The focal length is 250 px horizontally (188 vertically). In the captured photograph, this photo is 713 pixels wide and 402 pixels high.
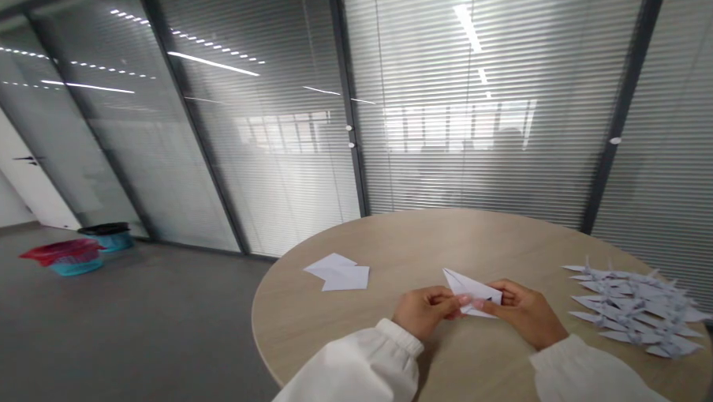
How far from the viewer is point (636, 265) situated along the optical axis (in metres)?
0.40

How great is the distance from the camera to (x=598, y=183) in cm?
83.6

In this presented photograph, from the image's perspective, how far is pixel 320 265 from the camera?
23.79 inches

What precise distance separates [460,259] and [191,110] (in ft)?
6.54

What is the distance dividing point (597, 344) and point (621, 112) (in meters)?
1.03

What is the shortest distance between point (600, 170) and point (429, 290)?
3.399 ft

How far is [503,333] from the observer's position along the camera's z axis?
0.33m

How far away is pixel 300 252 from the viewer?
691 millimetres

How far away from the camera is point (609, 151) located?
791 millimetres

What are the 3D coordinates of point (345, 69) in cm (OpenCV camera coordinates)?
(-3.7, -78.5, 120.0)

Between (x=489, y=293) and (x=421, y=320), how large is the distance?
104 mm

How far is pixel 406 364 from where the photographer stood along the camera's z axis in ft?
0.85

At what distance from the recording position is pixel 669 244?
76.8 centimetres

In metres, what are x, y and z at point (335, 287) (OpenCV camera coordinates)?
(-0.037, 0.226, 0.512)

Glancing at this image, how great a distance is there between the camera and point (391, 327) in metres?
0.29

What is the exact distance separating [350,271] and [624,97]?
1185 millimetres

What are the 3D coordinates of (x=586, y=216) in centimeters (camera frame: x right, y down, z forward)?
(98.0, 8.5, 89.2)
